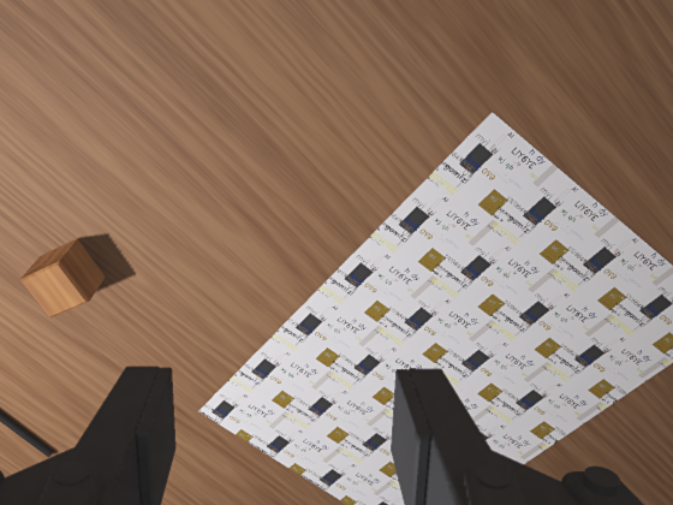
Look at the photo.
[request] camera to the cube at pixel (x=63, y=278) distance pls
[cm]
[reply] Roughly 39.1 cm
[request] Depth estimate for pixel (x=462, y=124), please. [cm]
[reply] Roughly 36.9 cm
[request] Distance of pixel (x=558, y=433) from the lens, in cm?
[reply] Roughly 47.9 cm
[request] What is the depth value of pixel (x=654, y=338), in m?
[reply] Roughly 0.435 m
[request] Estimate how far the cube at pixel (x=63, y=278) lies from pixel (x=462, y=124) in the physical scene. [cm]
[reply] Roughly 25.5 cm
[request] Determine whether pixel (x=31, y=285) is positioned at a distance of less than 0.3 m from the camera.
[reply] No
